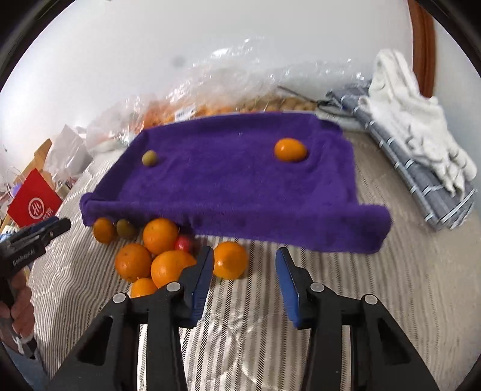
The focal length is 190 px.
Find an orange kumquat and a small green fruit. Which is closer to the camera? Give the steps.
Orange kumquat: at (290, 149), depth ≈ 21.9 cm
Small green fruit: at (149, 158), depth ≈ 27.0 cm
Comparison: 21.9 < 27.0
Closer to the camera: orange kumquat
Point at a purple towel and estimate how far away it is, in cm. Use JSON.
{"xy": [240, 180], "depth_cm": 22.6}
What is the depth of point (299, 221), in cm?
14.8
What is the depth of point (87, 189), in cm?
30.0
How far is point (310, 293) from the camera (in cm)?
7.2
